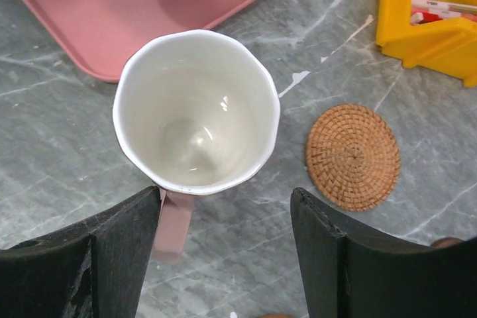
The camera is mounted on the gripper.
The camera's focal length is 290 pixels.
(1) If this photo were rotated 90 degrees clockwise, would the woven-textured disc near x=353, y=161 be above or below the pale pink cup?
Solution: Below
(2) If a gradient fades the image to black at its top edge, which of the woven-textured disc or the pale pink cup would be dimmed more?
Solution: The pale pink cup
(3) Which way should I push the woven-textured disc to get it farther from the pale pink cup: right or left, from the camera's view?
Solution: Right
